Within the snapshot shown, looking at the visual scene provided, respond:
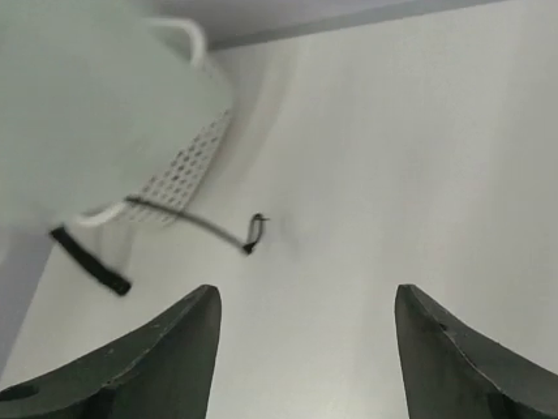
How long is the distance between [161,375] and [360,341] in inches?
12.38

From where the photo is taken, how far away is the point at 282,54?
57.5 cm

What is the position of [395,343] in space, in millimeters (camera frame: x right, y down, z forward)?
(86, 99, 369)

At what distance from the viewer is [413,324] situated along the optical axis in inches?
4.83

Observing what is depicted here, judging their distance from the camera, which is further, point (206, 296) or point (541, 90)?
point (541, 90)

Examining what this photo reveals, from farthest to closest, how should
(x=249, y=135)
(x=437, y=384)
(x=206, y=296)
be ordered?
(x=249, y=135) → (x=206, y=296) → (x=437, y=384)

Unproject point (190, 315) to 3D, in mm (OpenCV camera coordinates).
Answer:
(-19, 24, 115)

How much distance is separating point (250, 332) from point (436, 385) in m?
0.367

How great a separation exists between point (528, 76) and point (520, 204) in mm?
108

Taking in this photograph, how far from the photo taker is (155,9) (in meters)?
0.667

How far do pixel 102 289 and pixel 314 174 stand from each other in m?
0.302

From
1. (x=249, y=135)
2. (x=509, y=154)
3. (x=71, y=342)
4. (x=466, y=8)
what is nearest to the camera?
(x=509, y=154)

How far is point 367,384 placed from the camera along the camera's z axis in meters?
0.371

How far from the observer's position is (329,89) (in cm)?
51.0

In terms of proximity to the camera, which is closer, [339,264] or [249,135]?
[339,264]

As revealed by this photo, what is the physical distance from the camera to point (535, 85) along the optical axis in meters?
0.378

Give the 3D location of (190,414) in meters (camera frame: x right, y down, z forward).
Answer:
(-0.020, 0.046, 0.114)

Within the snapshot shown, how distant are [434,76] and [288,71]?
0.175 m

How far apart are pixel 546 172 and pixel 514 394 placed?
1.059ft

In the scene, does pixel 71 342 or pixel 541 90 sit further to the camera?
pixel 71 342

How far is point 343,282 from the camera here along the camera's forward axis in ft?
1.364

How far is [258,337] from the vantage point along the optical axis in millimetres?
448

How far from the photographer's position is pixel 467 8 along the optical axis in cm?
44.6
